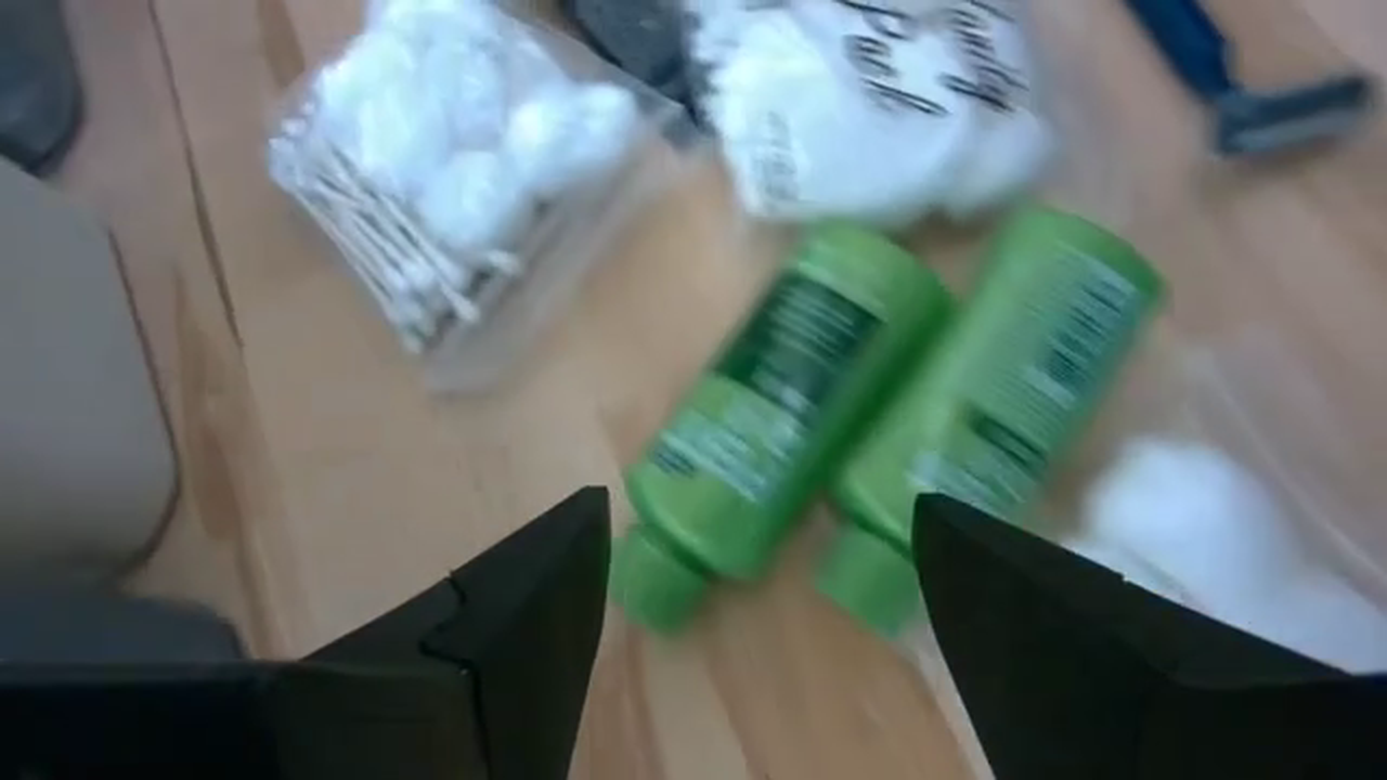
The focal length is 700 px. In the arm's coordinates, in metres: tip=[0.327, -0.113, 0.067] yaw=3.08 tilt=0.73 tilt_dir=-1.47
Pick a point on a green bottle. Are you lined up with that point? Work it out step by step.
Green bottle: at (733, 466)
Where the gripper would land, going straight down: (775, 553)
Offset right in the picture ≈ -0.007 m
Offset up in the picture ≈ 0.017 m
Picture right, in the arm's axes = (cos(yaw), sin(yaw)) = (cos(3.08), sin(3.08)) = (-0.998, 0.062)
Picture up, in the arm's axes = (-sin(yaw), cos(yaw)) = (-0.062, -0.998)
Move = offset right * picture right + offset up * picture up = -0.007 * (-0.998, 0.062) + 0.017 * (-0.062, -0.998) = (0.006, -0.017) m
Target = tip + move = (0.327, -0.113) + (0.006, -0.017) = (0.333, -0.130) m
Distance to move = sqrt(0.006^2 + (-0.017)^2) = 0.018 m
Lined up (within 0.02 m)? 0.018 < 0.02, so yes
